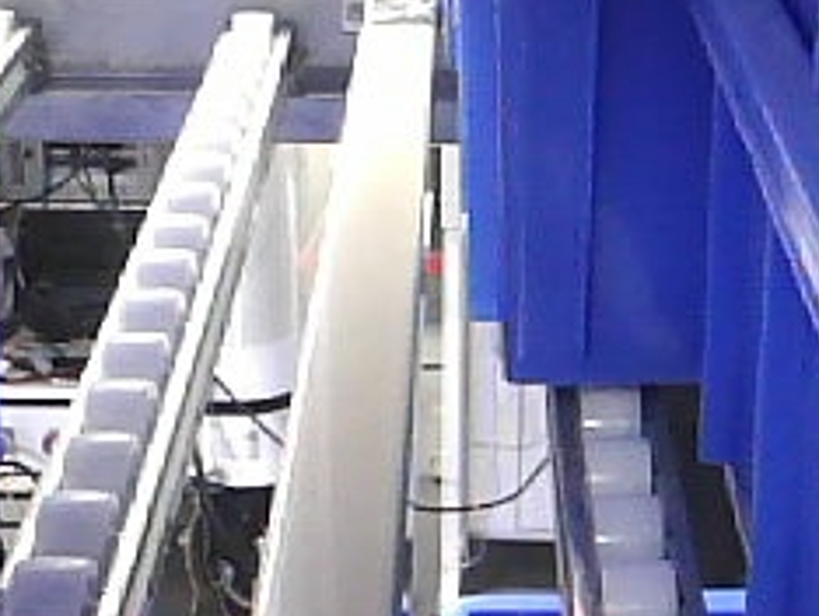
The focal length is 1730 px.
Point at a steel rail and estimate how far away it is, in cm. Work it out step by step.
Location: (348, 474)
Edge pixels: (273, 505), (405, 527)
Apparent span = sqrt((405 - 273)**2 + (527 - 505)**2) = 134 px
Actual span ~ 4.1 cm
Distance from the camera = focal length * actual span / apparent span = 1730 * 4.1 / 134 = 52.9 cm
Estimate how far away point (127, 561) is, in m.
0.541
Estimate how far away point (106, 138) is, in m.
1.043
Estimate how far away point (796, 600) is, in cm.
44.5
